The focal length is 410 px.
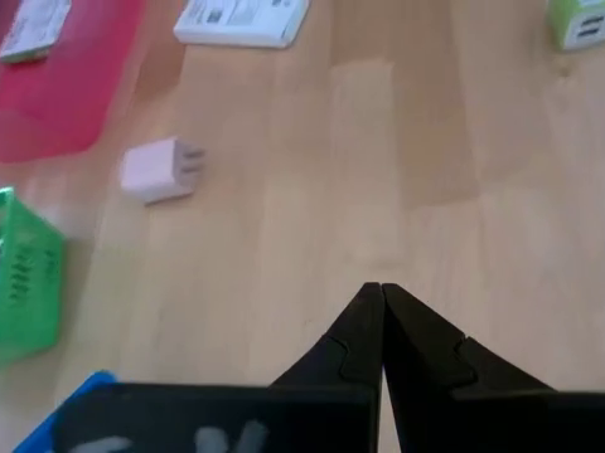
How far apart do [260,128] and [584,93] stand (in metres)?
0.222

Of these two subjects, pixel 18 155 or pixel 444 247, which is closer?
pixel 444 247

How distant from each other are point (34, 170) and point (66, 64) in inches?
4.07

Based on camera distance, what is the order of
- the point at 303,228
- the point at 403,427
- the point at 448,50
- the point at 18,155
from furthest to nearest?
1. the point at 18,155
2. the point at 448,50
3. the point at 303,228
4. the point at 403,427

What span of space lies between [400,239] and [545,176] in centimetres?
9.3

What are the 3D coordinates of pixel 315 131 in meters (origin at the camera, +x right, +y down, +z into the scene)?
(0.010, -0.069, 0.299)

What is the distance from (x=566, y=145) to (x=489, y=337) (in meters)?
0.127

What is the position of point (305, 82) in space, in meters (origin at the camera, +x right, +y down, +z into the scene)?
(0.003, -0.113, 0.322)

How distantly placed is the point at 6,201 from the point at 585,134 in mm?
379

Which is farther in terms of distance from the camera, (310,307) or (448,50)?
(448,50)

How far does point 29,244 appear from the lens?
293mm

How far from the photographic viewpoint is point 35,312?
11.13 inches

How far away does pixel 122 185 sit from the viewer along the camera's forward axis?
0.304m

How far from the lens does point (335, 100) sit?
30.5 centimetres

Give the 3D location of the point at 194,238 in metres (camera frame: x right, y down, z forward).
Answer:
(-0.075, 0.009, 0.294)

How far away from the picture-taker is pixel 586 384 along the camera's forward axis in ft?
0.601

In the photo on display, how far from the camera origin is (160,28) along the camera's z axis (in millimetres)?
415

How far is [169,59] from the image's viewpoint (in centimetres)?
38.9

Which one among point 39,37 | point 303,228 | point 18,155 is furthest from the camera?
point 39,37

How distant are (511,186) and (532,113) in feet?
0.181

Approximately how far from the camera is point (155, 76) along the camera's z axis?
1.265ft

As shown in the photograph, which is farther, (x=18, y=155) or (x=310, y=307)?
(x=18, y=155)

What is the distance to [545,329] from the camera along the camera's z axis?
0.198 metres
